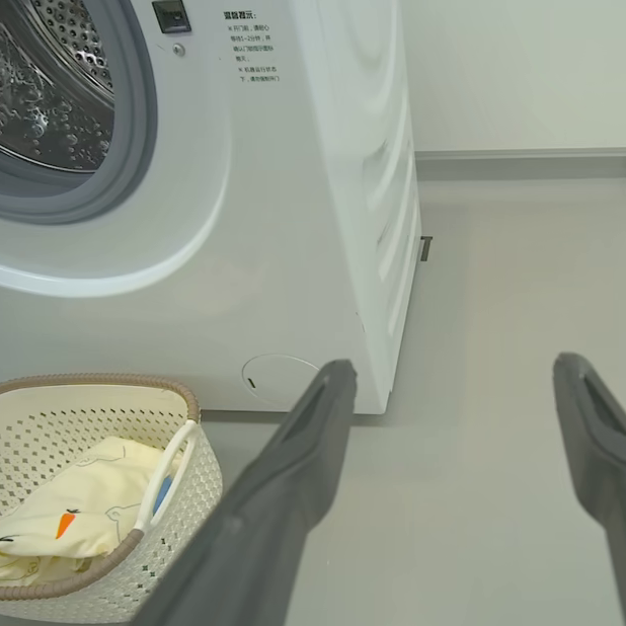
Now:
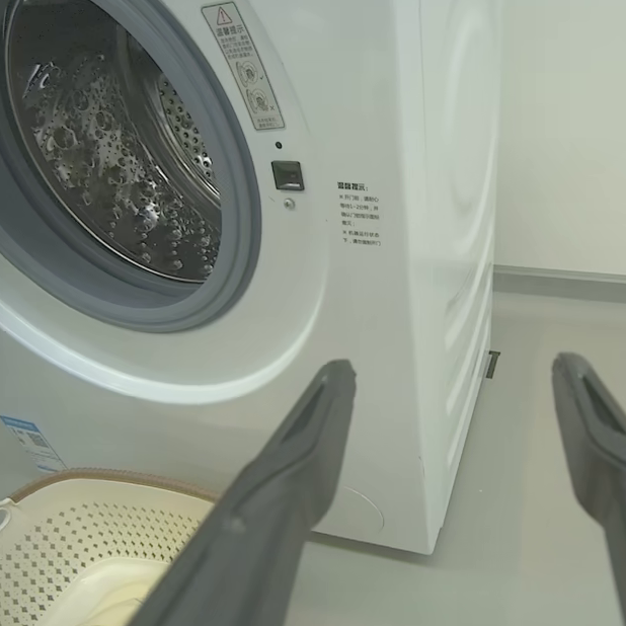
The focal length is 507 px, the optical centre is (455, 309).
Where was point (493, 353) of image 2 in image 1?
[425, 237]
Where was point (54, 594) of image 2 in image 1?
[17, 504]
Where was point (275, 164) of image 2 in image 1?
[156, 5]
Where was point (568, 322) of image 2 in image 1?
[497, 201]
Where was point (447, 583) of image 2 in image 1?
[402, 435]
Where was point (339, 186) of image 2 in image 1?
[226, 16]
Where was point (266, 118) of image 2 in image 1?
out of view
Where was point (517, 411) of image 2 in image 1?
[454, 285]
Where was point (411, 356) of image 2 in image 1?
[332, 203]
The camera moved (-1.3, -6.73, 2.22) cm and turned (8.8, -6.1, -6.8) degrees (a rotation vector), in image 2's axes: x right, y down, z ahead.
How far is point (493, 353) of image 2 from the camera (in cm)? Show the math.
In image 1: (425, 237)
Lens distortion: small
Corrected for the turn = (425, 237) rotated by (-8.8, 6.1, 6.8) degrees = (483, 315)
Disparity in y = 315 − 353 = -38 px
Pixels from centre = 315 − 309 = 6 px
Depth = (focal length × move down − pixels from centre × move ahead) / disparity = (507 × (-6.73) − 6 × 2.22) / (-38) = (-3412.11 − 13.32) / (-38) = -3425.43 / (-38) = 90.1 cm
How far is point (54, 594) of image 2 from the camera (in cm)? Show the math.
In image 1: (17, 504)
Lens distortion: too large to triangulate
Depth ≈ 54.0 cm
